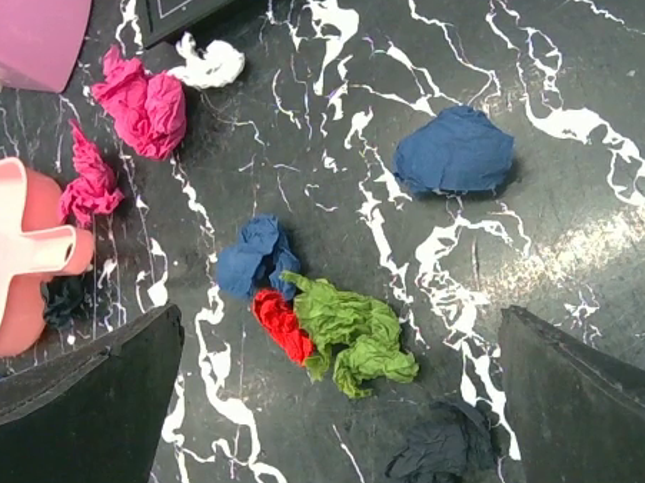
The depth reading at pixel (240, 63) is 325 mm.
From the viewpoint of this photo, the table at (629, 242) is 226 mm away.
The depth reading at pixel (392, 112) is 285 mm.
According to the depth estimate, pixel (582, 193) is 237 mm from the camera.
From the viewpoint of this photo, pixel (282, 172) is 312 mm away.
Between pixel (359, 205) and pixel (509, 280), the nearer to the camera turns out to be pixel (509, 280).
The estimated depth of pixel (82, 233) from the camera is 330 mm.
